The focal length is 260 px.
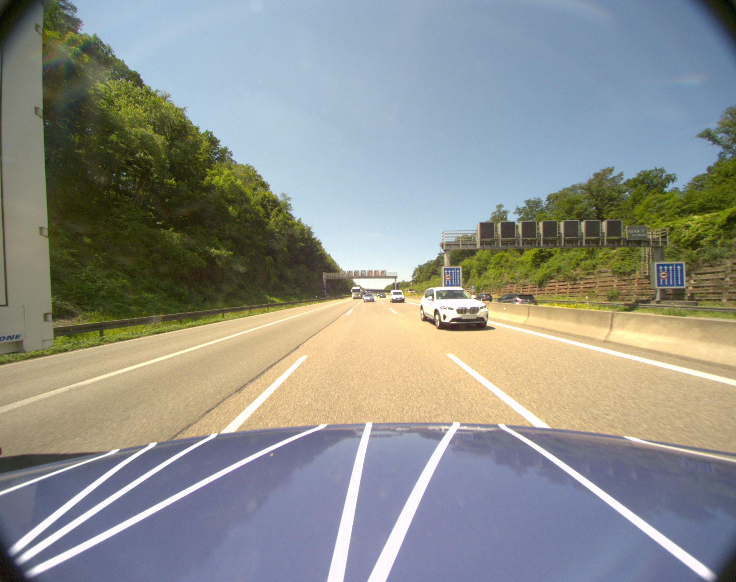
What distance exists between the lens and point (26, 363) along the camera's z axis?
204cm

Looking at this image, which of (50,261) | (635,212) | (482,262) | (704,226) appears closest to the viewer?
(50,261)

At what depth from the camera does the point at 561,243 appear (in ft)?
77.5

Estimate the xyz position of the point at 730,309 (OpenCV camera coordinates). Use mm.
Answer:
(24958, 1096, 17876)

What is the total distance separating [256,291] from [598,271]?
147 feet

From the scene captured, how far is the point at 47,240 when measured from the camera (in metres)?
2.18

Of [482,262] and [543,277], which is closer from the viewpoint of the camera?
[543,277]

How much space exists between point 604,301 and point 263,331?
3893 cm

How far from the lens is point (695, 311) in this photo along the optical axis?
65.4ft

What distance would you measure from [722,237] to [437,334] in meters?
31.0

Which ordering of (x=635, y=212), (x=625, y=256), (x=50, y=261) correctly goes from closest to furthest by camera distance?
(x=50, y=261) < (x=625, y=256) < (x=635, y=212)

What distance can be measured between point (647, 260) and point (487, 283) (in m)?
39.7

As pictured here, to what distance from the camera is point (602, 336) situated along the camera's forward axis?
22.8 feet

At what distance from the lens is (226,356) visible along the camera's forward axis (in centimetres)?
728

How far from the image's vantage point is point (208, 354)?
7.62 metres

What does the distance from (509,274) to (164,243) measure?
58.6 metres

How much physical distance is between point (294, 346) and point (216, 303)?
1994 centimetres

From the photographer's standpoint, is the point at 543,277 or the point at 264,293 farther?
the point at 543,277

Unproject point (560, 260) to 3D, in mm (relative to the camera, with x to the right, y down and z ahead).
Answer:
(30122, -5283, 40827)

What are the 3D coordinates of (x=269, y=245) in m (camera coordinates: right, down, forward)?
(-19.06, -9.17, 49.46)

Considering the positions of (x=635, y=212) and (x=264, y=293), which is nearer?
(x=264, y=293)

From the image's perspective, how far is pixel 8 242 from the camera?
1944 millimetres

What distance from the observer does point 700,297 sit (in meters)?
22.8
